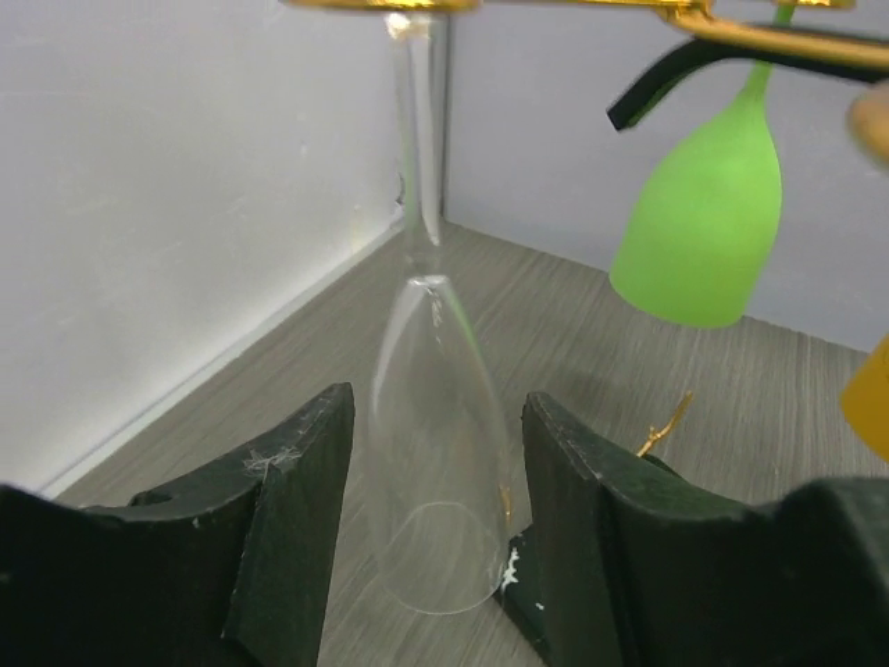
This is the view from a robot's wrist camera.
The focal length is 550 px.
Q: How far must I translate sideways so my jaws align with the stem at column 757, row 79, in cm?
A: 15.8 cm right
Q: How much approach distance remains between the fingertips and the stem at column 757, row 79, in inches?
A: 7.4 in
